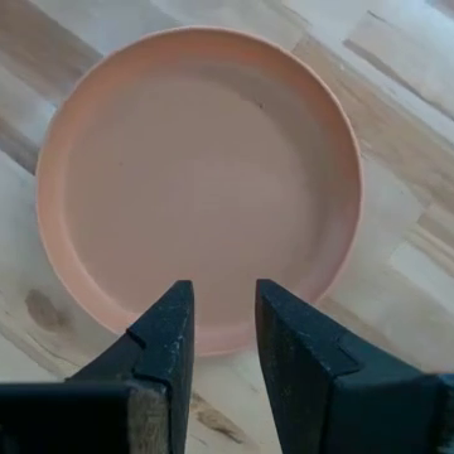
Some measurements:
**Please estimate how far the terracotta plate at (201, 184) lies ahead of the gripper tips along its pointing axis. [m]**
Approx. 0.148 m

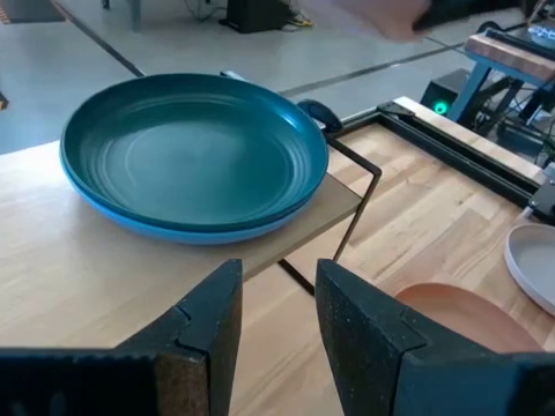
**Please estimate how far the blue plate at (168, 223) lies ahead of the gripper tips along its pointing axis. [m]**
Approx. 0.111 m

